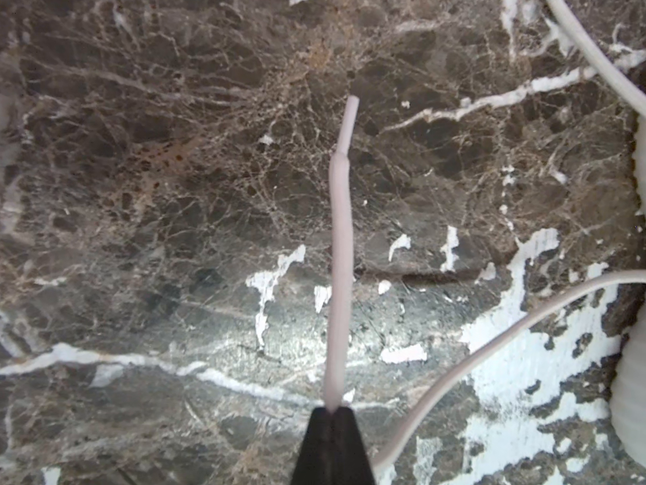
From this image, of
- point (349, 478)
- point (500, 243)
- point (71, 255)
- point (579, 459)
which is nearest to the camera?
point (349, 478)

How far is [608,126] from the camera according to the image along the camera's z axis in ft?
0.57

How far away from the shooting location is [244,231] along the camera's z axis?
15.6 centimetres

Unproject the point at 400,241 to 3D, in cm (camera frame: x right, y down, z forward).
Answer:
(3.4, -0.1, 17.0)

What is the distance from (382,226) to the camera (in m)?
0.17

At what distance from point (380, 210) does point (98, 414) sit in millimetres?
139

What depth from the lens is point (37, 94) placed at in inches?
5.06

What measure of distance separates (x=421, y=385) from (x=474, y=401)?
1.30 inches

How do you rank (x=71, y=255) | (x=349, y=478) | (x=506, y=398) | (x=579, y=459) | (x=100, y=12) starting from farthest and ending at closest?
(x=579, y=459), (x=506, y=398), (x=71, y=255), (x=100, y=12), (x=349, y=478)

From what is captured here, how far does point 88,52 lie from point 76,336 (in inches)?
3.86

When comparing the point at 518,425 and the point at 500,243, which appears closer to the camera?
the point at 500,243

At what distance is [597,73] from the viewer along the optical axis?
0.541 feet

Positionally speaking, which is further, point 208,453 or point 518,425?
point 518,425

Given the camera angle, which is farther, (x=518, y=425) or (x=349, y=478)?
(x=518, y=425)

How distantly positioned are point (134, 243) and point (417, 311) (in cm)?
12.3

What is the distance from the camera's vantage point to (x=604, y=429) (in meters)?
0.23

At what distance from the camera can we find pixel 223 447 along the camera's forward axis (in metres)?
0.18

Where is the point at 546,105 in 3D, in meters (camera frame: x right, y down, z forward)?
(0.098, -0.057, 0.166)

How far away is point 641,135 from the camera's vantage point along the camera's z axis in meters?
0.17

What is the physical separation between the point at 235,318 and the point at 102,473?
0.08 meters

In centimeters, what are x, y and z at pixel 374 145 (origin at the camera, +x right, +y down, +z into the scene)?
(2.1, -3.7, 15.6)

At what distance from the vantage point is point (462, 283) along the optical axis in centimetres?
18.3

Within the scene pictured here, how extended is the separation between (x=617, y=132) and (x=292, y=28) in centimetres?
15.7
